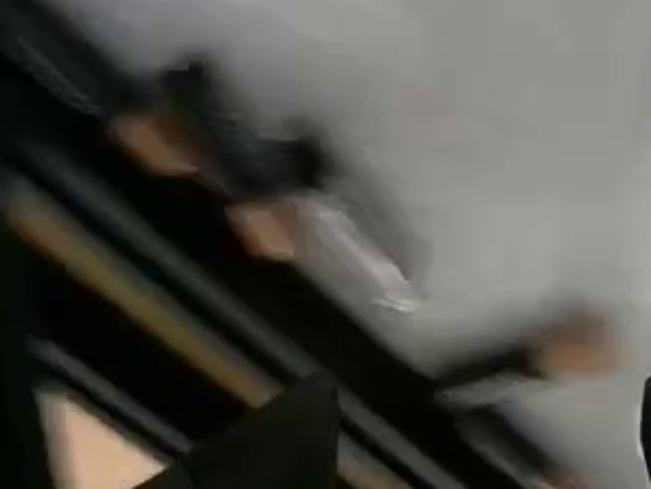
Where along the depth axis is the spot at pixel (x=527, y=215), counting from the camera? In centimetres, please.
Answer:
Close to 14.6 centimeters.
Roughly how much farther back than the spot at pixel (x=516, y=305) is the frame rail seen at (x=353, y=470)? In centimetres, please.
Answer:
Estimated 3.5 centimeters.
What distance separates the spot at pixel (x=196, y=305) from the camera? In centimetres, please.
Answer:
Its depth is about 16.4 centimeters.
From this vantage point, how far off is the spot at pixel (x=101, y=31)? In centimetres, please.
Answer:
It's 14.6 centimeters away.
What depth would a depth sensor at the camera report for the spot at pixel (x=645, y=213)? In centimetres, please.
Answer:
The spot at pixel (x=645, y=213) sits about 13.7 centimeters away.
